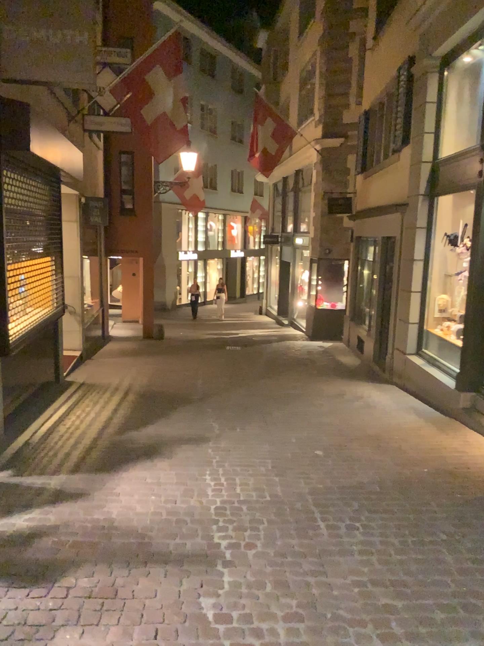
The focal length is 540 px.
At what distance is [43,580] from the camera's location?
2730 mm

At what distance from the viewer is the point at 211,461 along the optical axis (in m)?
4.57

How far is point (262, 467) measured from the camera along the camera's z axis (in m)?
4.50

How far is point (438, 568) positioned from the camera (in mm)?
2990

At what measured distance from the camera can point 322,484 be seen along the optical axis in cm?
416

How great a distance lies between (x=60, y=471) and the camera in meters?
4.22

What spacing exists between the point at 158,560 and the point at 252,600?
60cm

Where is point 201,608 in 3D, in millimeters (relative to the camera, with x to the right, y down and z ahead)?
(-188, 1396, 2564)

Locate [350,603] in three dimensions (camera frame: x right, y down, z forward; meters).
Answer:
(0.54, 1.41, 2.64)

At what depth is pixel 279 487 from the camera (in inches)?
161

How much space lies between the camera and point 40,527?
3.29m

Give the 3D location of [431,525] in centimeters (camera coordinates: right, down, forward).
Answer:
(124, 136, 350)

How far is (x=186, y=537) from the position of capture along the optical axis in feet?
10.6

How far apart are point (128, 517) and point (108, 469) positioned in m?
0.91
